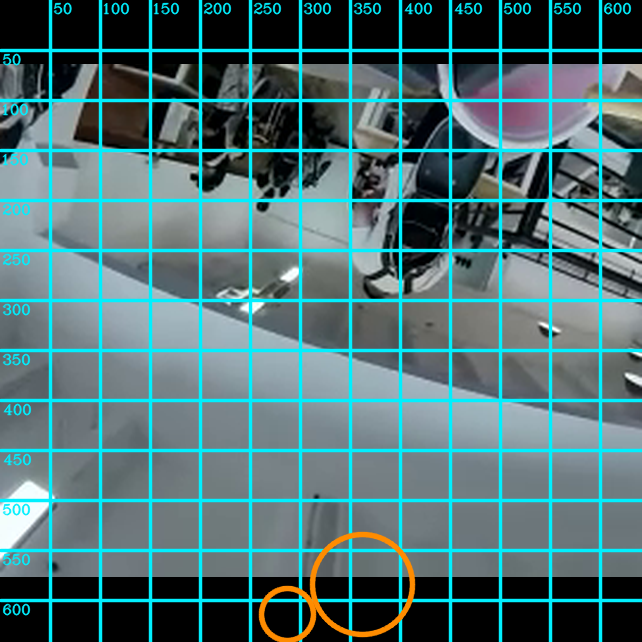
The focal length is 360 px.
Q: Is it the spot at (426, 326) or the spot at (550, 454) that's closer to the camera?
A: spot at (550, 454)
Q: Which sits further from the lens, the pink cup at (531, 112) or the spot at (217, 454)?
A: spot at (217, 454)
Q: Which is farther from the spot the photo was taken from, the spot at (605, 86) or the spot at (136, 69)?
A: spot at (136, 69)
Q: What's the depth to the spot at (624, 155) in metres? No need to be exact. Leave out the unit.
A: 1.8
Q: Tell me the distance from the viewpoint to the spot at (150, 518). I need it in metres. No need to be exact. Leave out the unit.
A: 2.7
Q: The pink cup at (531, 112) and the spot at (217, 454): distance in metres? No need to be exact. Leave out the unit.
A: 3.5
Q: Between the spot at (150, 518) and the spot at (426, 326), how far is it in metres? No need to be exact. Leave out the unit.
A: 3.8
